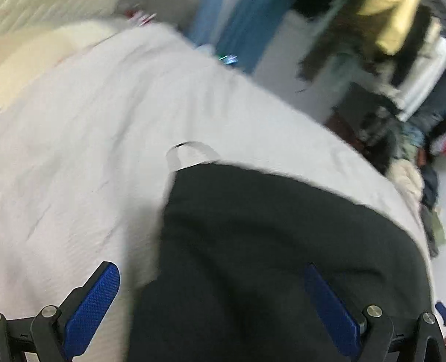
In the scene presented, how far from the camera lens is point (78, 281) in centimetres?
17.6

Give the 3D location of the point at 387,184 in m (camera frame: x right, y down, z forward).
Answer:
(0.883, -0.003, 0.987)

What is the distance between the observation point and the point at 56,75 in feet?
1.00

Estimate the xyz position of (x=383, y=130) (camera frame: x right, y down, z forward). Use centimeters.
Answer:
(145.7, -48.9, 165.3)

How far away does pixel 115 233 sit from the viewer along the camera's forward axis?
0.22m

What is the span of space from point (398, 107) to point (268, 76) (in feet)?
4.32

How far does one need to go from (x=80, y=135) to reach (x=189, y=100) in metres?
0.29

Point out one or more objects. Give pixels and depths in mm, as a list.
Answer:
- bed (61, 156): 248 mm

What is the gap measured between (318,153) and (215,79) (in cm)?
40.0

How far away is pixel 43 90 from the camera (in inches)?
11.10

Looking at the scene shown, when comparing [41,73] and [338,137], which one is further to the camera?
[338,137]

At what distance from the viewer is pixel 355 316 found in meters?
0.06

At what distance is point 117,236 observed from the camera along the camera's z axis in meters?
0.22

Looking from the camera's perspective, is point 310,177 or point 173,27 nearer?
point 310,177

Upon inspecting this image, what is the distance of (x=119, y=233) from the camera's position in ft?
0.74

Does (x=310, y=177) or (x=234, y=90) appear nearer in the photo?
(x=310, y=177)

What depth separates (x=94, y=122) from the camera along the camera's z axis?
31.4 centimetres

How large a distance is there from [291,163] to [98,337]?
1.735ft
